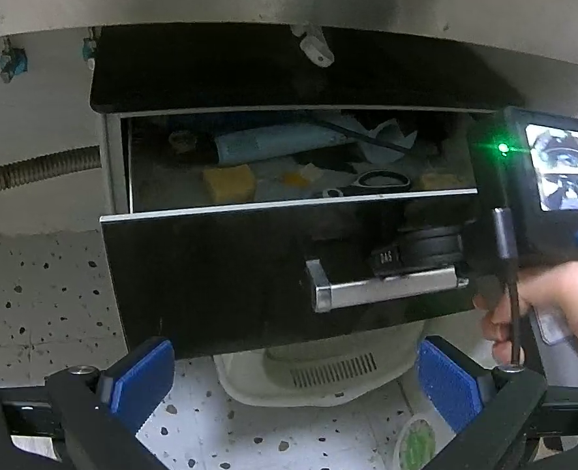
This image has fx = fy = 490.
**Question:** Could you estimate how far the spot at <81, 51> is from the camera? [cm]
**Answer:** It's about 72.1cm away.

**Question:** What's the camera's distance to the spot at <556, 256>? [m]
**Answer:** Looks like 0.216m.

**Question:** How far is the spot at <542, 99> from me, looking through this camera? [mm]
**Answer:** It's about 484mm away.

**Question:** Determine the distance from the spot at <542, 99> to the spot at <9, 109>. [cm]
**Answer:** About 83.0cm apart.

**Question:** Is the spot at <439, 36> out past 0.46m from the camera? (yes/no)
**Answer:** No.

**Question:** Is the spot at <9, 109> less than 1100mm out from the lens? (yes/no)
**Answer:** Yes.

